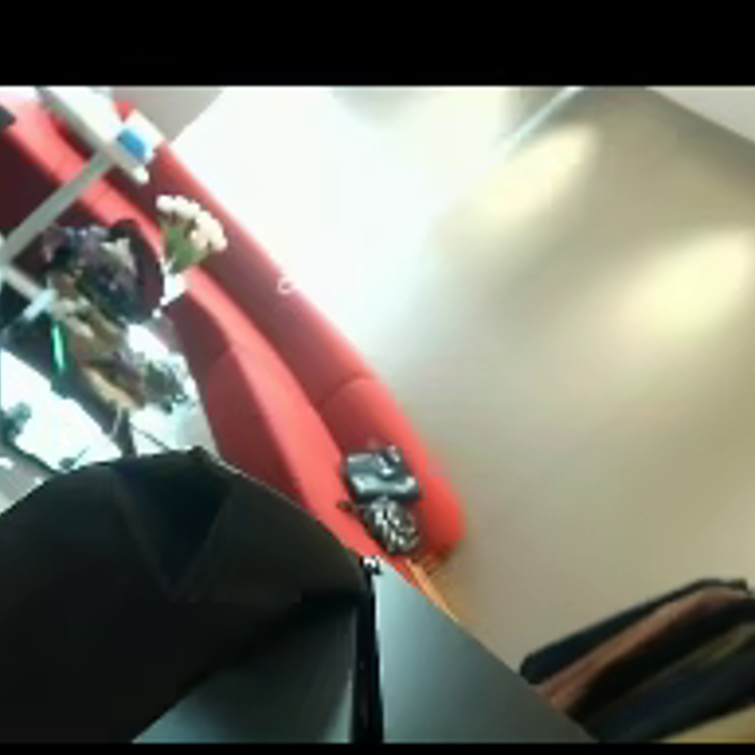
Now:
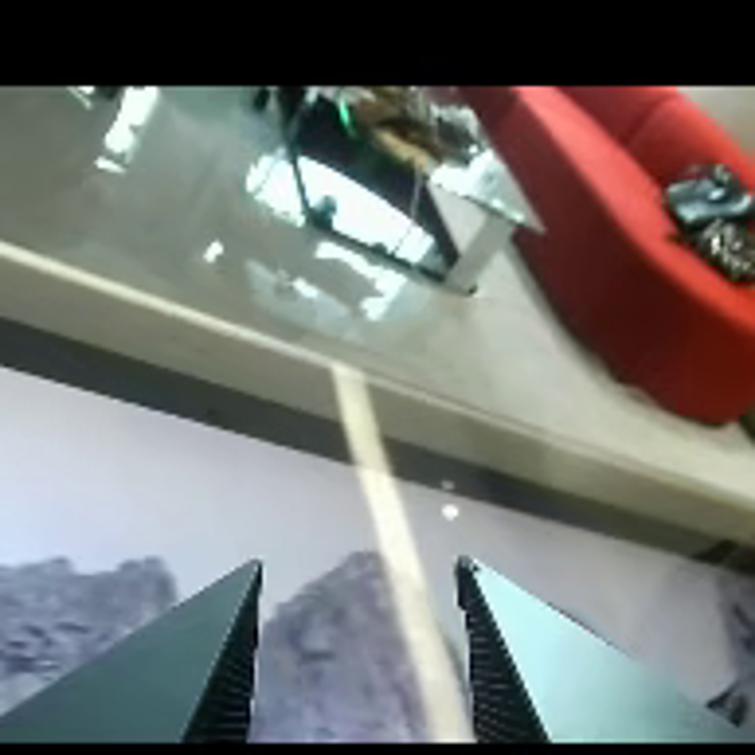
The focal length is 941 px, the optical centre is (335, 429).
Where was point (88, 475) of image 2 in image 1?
out of view
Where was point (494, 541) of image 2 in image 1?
out of view
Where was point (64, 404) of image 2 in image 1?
out of view
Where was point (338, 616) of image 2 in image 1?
out of view
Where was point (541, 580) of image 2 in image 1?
out of view
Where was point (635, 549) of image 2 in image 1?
out of view
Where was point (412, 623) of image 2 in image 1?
out of view
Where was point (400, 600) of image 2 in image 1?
out of view
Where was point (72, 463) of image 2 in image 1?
out of view
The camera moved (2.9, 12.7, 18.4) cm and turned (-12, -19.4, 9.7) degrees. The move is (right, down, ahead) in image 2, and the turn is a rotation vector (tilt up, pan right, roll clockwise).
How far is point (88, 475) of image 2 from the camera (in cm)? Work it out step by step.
In image 1: out of view, so can't triangulate
Estimated depth ≈ 53.4 cm
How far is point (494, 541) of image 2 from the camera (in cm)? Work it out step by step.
In image 1: out of view, so can't triangulate
Estimated depth ≈ 69.4 cm
